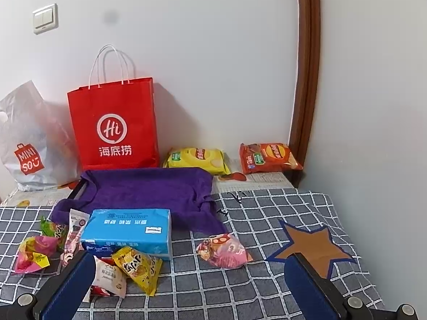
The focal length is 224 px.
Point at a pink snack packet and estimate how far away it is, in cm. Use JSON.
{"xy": [224, 250], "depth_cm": 34.1}
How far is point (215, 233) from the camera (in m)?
0.432
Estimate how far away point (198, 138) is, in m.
0.705
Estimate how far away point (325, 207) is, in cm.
51.4
